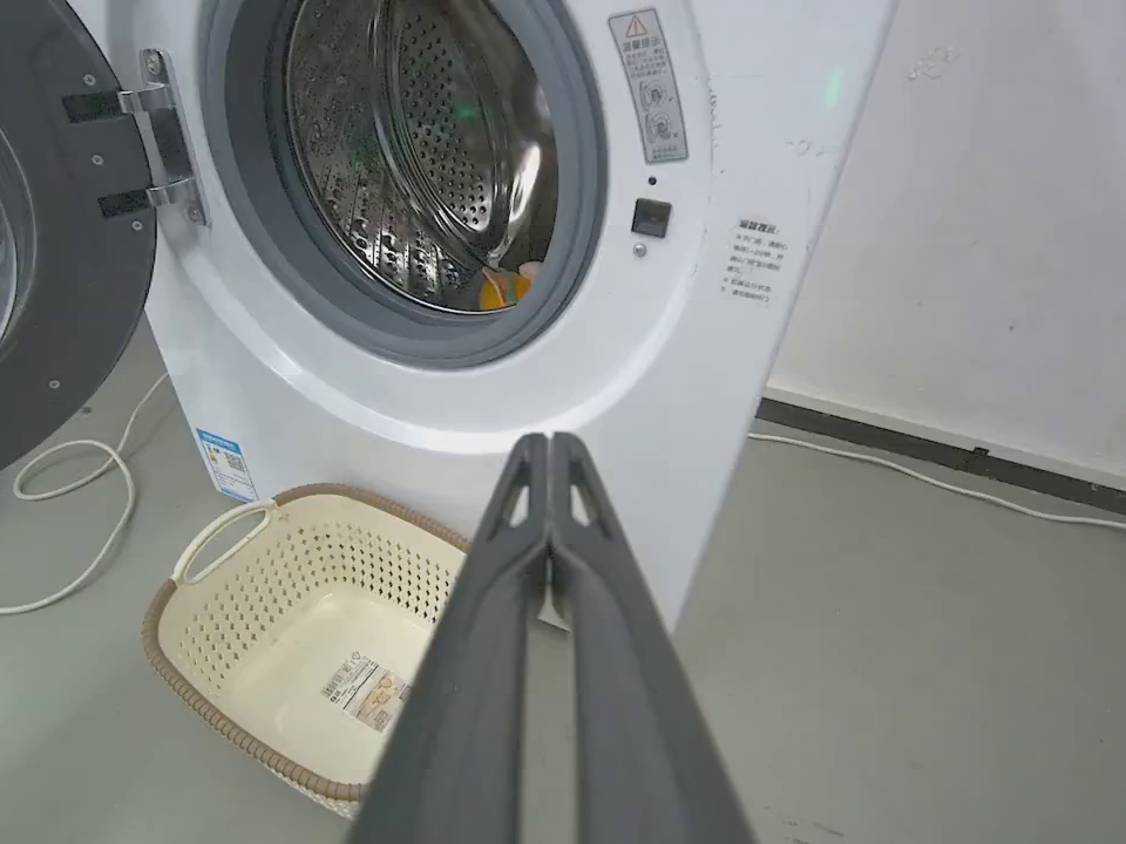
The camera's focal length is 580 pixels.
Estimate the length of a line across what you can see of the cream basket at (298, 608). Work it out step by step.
Physical size ≈ 25.8 cm
Edges: (236, 743), (355, 489)
Apparent size = √((355 - 236)² + (743 - 489)²) = 280 px
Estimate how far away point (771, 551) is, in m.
0.771
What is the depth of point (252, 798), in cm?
50.8
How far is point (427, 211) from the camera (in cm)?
84.6
